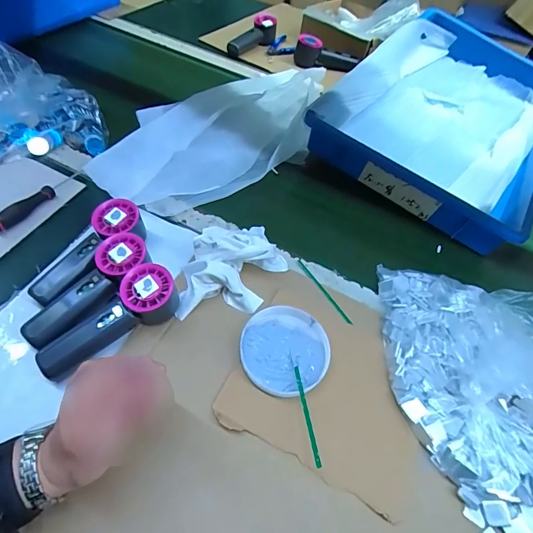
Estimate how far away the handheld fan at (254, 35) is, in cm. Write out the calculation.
Endpoints: (233, 57), (275, 17)
Physical span ≈ 14.4 cm
Span in the image = √((275 − 233)² + (57 − 17)²) = 58 px
Focal length ≈ 360 px
Depth = focal length × physical span / span in the image = 360 × 14.4 / 58 = 89.4 cm
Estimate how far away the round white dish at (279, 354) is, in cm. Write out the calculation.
Endpoints: (284, 305), (284, 398)
Physical span ≈ 10.6 cm
Span in the image = 398 − 305 = 93 px
Depth = focal length × physical span / span in the image = 360 × 10.6 / 93 = 41.0 cm
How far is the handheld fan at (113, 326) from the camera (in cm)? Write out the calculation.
Endpoints: (36, 363), (174, 280)
Physical span ≈ 17.6 cm
Span in the image = √((174 − 36)² + (363 − 280)²) = 161 px
Depth = focal length × physical span / span in the image = 360 × 17.6 / 161 = 39.4 cm
